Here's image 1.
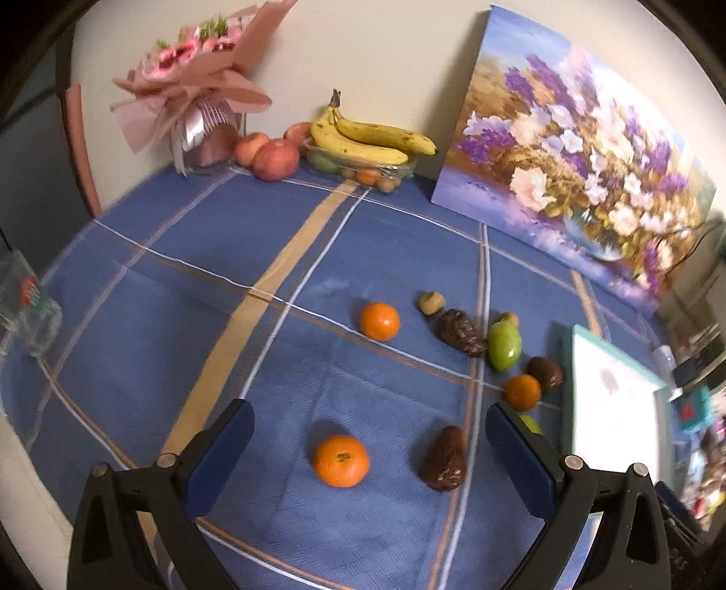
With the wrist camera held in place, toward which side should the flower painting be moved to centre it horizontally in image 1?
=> left
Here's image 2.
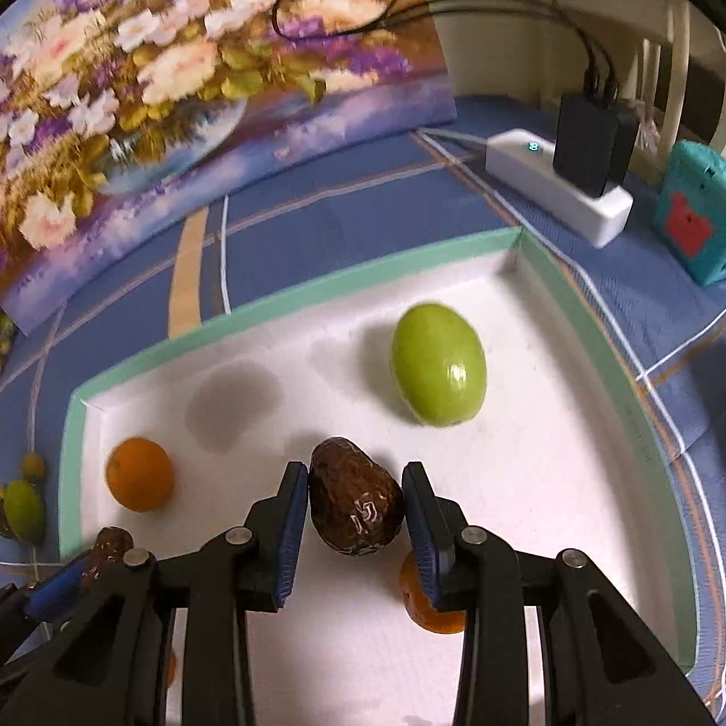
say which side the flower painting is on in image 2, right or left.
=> left
